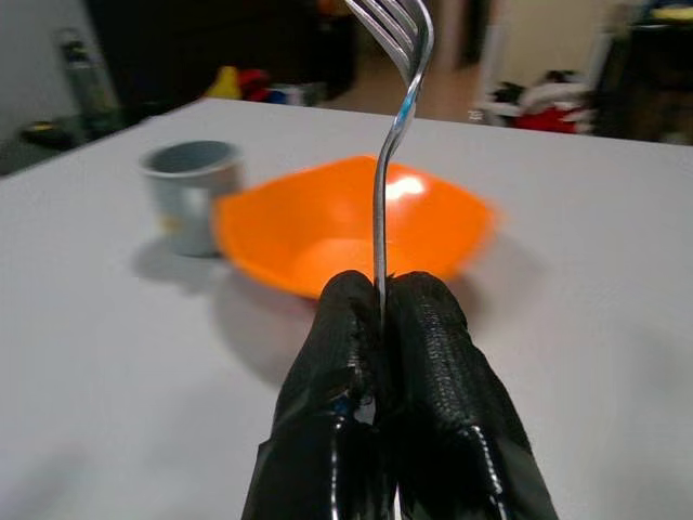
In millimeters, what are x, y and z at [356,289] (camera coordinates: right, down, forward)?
(2, 6, 82)

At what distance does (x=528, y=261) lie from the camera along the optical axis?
34.8 centimetres

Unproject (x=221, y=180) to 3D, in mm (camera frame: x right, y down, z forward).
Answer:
(-95, -57, 332)

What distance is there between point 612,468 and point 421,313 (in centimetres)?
19.8

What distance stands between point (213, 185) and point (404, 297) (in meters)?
0.279

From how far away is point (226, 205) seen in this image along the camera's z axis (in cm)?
31.7

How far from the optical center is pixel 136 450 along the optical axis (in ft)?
0.730

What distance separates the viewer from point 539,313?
0.300 meters

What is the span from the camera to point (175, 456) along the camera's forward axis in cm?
21.8

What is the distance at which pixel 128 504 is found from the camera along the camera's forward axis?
200 millimetres

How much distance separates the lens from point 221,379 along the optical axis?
10.22 inches

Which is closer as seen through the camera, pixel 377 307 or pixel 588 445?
pixel 377 307

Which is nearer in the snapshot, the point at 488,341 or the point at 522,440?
the point at 522,440

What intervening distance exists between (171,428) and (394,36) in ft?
0.722

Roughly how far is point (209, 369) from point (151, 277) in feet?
0.390

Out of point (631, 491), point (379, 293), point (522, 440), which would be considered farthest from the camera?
point (631, 491)

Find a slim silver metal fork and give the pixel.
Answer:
(389, 143)

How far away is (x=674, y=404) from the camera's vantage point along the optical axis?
237mm
